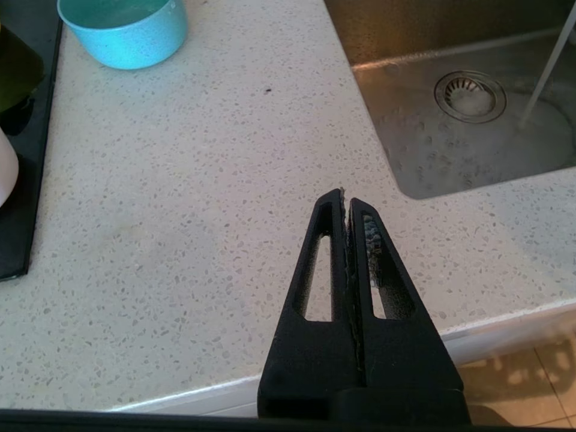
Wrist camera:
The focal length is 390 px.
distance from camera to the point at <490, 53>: 70.1 centimetres.
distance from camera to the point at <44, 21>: 43.9 centimetres.
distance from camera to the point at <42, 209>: 32.6 centimetres.
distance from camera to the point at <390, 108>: 66.0 centimetres.
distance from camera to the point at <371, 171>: 31.9 centimetres.
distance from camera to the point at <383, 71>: 69.8 centimetres.
